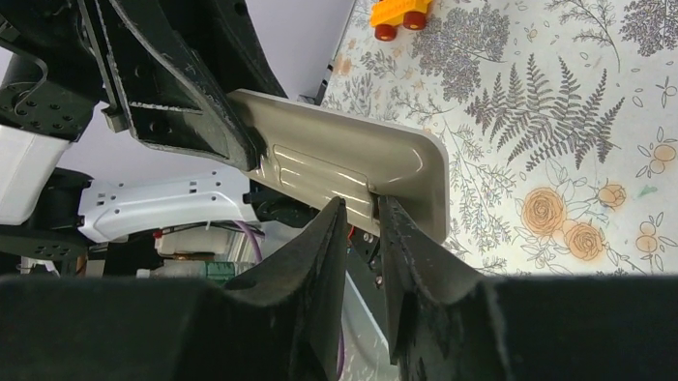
> Would moving the gripper 0.2 metres in its pointing direction leave it still before the orange toy car at (401,9)? Answer yes or no.
Yes.
> distance left right from fingers to the orange toy car at (401,9)? Use meters.
0.045 metres to the right.
